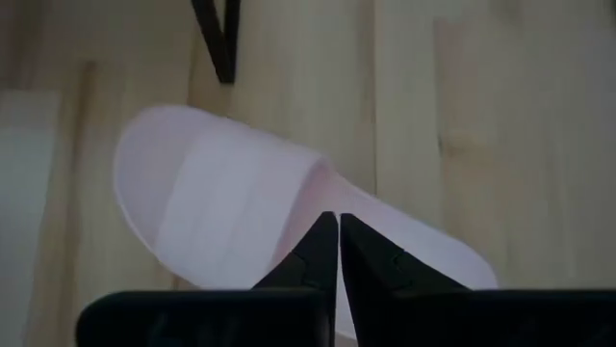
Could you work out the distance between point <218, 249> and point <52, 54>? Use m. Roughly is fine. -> about 0.20m
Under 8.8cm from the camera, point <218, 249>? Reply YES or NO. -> NO
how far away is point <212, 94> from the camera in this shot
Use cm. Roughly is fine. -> about 23cm
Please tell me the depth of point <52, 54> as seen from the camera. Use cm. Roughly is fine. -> about 22cm
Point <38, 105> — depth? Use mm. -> about 219mm
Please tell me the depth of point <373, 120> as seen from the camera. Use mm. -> about 229mm
